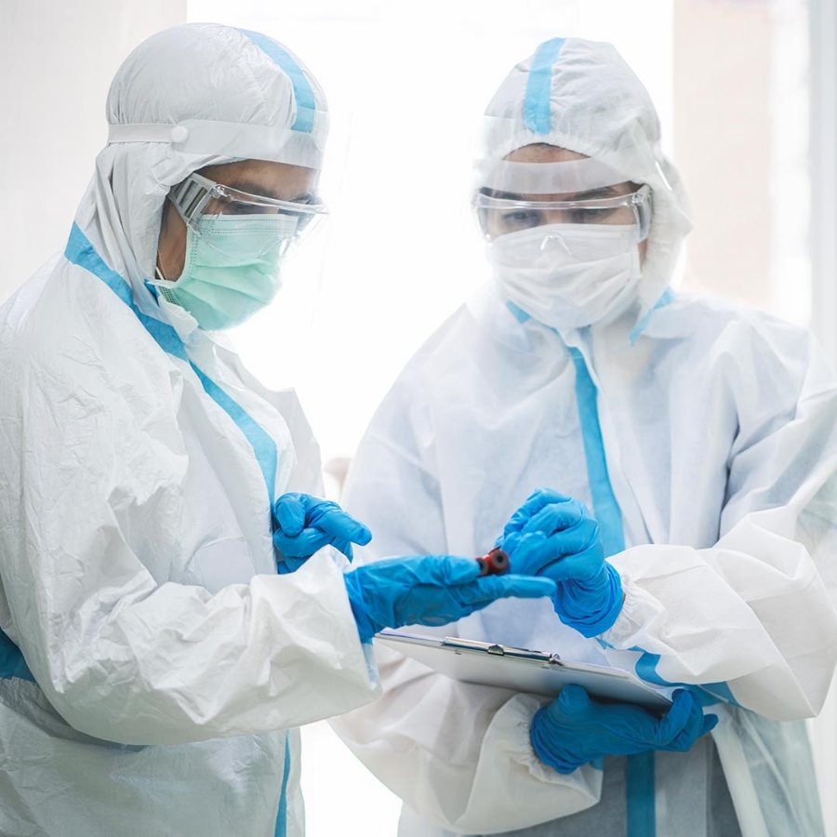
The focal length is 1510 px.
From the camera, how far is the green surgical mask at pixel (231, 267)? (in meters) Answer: 1.380 meters
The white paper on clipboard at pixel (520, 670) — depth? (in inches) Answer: 55.8 inches
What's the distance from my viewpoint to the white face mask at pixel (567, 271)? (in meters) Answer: 1.556 meters
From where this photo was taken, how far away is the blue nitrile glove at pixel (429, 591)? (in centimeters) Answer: 124.1 centimeters
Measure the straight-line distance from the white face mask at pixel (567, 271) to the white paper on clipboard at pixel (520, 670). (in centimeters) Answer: 41.6 centimeters
